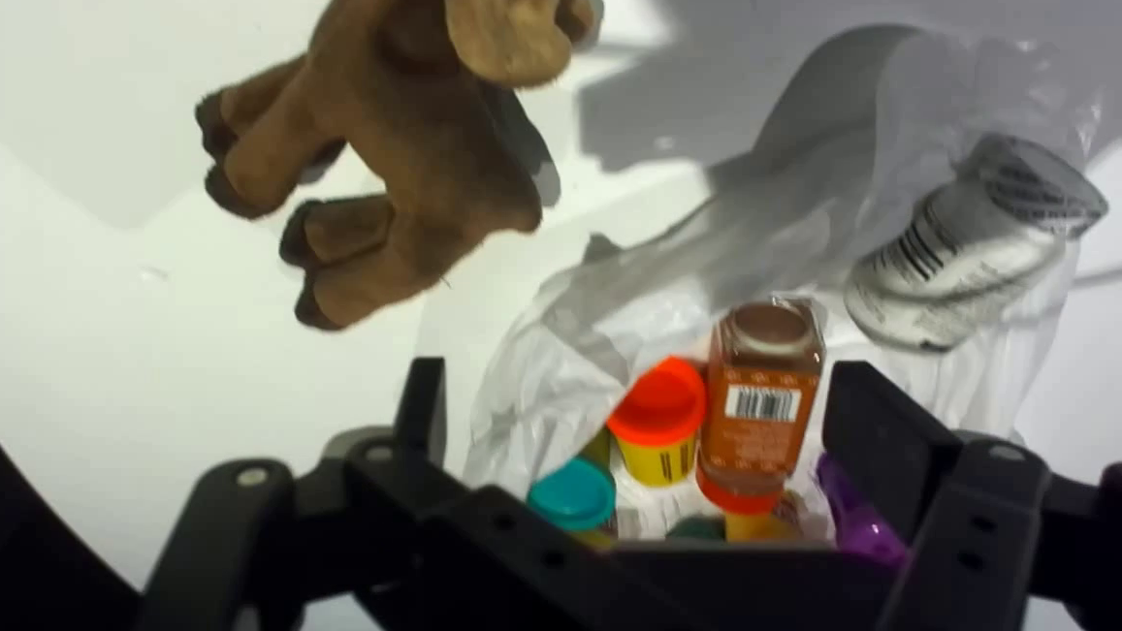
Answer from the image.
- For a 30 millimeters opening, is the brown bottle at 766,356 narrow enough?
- No
